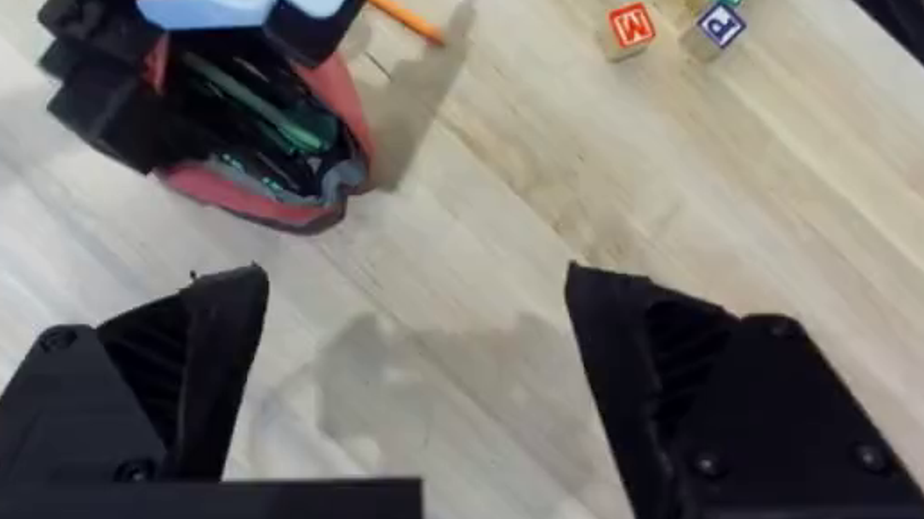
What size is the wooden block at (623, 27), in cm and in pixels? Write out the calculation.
True size ≈ 3.5 cm
Edge pixels: (616, 10), (635, 53)
Apparent size = √((635 − 616)² + (53 − 10)²) = 47 px
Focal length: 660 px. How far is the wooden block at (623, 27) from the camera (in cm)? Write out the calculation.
Depth = focal length × true size ÷ apparent size = 660 × 3.5 ÷ 47 = 49.1 cm
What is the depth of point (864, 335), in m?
0.510
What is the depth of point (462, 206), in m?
0.499
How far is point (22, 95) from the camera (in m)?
0.484
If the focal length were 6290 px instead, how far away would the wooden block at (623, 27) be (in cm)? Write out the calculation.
Depth = focal length × true size ÷ apparent size = 6290 × 3.5 ÷ 47 = 468.4 cm
